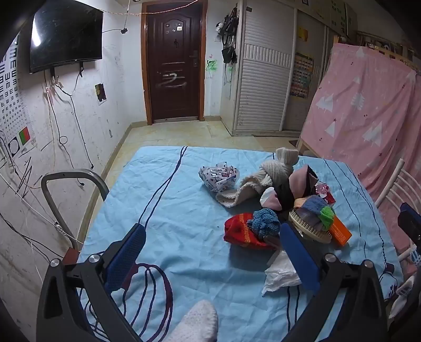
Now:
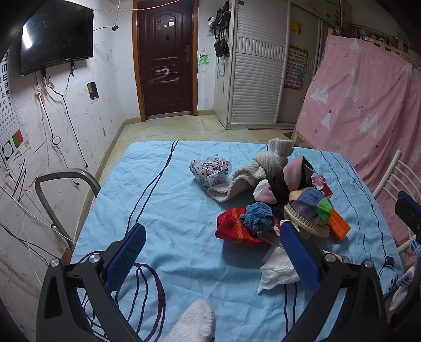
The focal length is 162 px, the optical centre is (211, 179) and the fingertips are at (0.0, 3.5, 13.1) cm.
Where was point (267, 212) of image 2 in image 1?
[273, 217]
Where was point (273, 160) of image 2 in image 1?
[280, 169]
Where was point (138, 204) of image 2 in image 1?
[147, 207]
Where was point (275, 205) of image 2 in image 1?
[281, 211]
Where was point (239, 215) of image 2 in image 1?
[246, 220]
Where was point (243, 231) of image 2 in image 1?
[250, 235]
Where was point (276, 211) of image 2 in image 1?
[281, 217]
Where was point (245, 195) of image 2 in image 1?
[252, 202]
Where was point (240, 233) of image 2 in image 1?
[247, 237]
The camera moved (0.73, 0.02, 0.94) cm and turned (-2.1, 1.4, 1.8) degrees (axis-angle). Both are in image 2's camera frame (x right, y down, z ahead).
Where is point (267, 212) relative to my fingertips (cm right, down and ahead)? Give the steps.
Same point in image 1: (273, 217)
Lens distortion: small
Corrected for the turn = (273, 217) rotated by (2.1, -1.4, -1.8) degrees = (269, 209)
Parallax in y = 209 - 212 = -3 px, too small to triangulate
Depth by eye ≈ 15.8 cm
Right of the camera ≈ 5.8 cm
Down from the camera ≈ 3.4 cm
From the fingertips = (right, down, depth) - fingertips = (5.8, 3.4, 15.8) - (0.0, 3.5, 13.1) = (5.8, -0.1, 2.7) cm
Would the fingertips close on that exact spot? no
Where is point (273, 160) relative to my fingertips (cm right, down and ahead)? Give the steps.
Same point in image 1: (280, 169)
Lens distortion: small
Corrected for the turn = (280, 169) rotated by (2.1, -1.4, -1.8) degrees = (275, 161)
Parallax in x = 275 - 273 = 2 px, too small to triangulate
Depth by eye ≈ 23.4 cm
Right of the camera ≈ 9.5 cm
Down from the camera ≈ -2.9 cm
From the fingertips = (right, down, depth) - fingertips = (9.5, -2.9, 23.4) - (0.0, 3.5, 13.1) = (9.5, -6.4, 10.3) cm
Would the fingertips close on that exact spot? no
